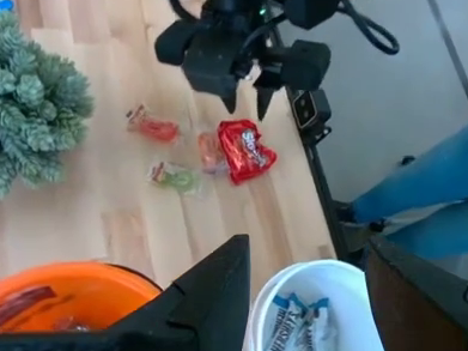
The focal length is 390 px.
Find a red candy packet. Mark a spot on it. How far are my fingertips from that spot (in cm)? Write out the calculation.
Where the fingertips would meet: pixel (309, 252), depth ≈ 11.0 cm
Red candy packet: pixel (250, 158), depth ≈ 49.2 cm
Forward = object depth - fingertip depth = 49.2 - 11.0 = 38.2 cm
Right of the fingertips ≈ -3.9 cm
Down from the fingertips ≈ -5.2 cm
Straight-line distance = √(forward² + right² + down²) = √(38.2² + (-3.9)² + (-5.2)²) = 38.7 cm
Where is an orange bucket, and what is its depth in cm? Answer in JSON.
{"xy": [64, 296], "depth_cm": 31.1}
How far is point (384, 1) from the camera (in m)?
2.216
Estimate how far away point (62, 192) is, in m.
0.407
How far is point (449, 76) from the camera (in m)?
2.213
